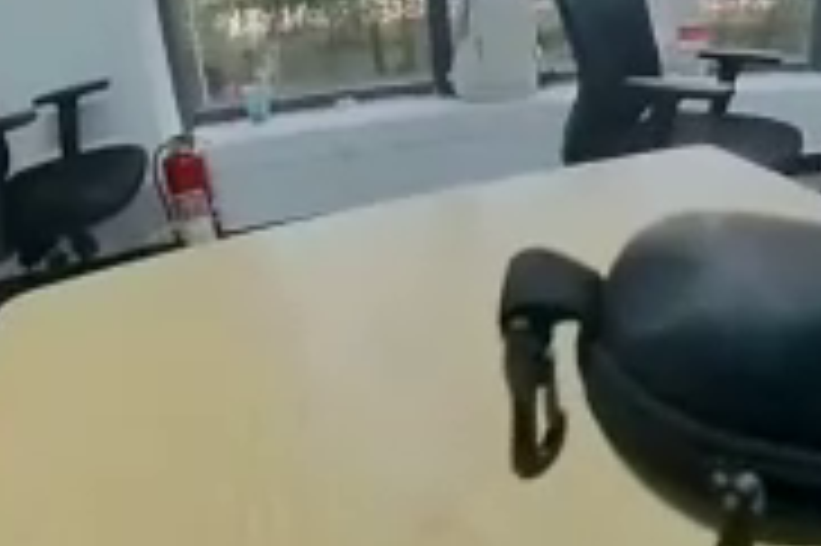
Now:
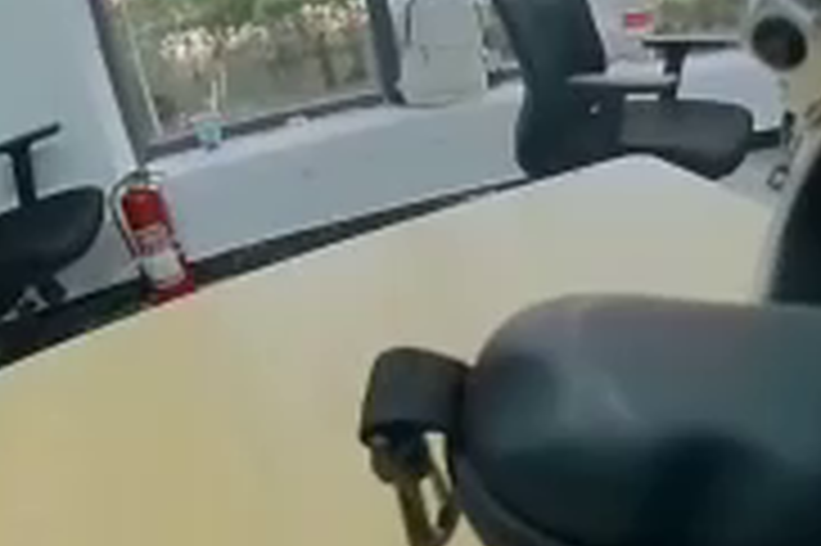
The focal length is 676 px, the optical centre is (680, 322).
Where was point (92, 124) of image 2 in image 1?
[142, 84]
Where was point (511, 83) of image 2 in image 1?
[563, 84]
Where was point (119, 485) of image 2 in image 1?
[139, 412]
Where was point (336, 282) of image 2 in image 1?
[385, 237]
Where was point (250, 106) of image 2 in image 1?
[300, 84]
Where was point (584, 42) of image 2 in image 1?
[640, 49]
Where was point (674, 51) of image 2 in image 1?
[728, 65]
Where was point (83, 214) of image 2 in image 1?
[124, 171]
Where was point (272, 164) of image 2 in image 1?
[317, 142]
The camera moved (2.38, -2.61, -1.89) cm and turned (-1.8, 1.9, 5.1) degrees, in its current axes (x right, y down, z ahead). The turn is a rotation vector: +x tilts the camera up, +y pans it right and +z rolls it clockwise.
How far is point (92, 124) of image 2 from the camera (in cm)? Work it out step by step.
In image 1: (142, 84)
Lens distortion: too large to triangulate
Depth ~ 168.4 cm
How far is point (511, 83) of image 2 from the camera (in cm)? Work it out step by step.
In image 1: (563, 84)
Lens distortion: too large to triangulate
Depth ~ 244.2 cm
